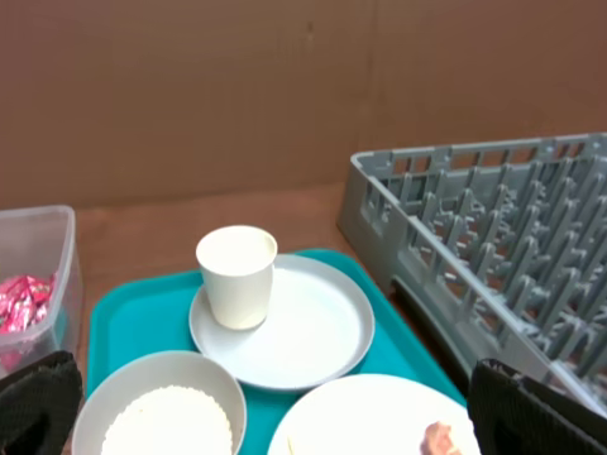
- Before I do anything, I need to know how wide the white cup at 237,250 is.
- 2.5 inches wide.
